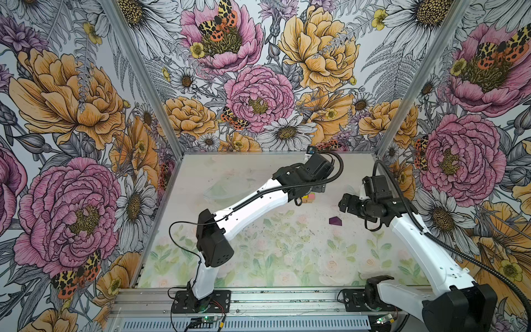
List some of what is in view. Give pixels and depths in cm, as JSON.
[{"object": "purple house-shaped block", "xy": [334, 220], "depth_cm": 96.2}]
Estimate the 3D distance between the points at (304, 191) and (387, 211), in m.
0.222
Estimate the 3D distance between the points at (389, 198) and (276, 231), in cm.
49.1
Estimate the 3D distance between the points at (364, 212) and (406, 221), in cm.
16.9
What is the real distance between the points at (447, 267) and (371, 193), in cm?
25.1
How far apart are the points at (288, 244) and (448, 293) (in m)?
0.570
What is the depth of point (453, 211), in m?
0.781
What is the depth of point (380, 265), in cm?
83.8
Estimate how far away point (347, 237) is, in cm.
91.7
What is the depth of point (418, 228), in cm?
48.8
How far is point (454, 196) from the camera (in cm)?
77.5
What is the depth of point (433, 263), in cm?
43.4
